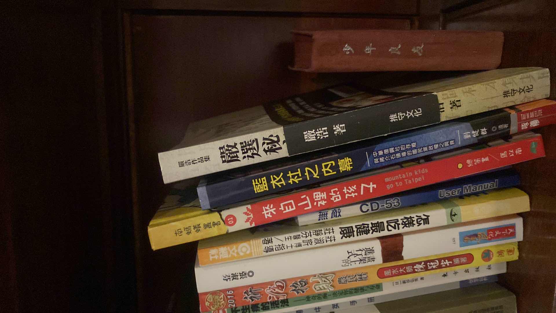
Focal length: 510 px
<question>Please determine how far apart the red book spine near (395,180) and the white book spine near (351,254) are.</question>
<answer>Around 5 cm</answer>
<question>Which sits closer to the camera, the white book spine near (351,254) or the spot at pixel (1,244), in this frame?</question>
<answer>The spot at pixel (1,244)</answer>
<question>Distance, the yellow book spine near (357,278) to the blue book spine near (348,160)?</question>
<answer>Around 8 cm</answer>
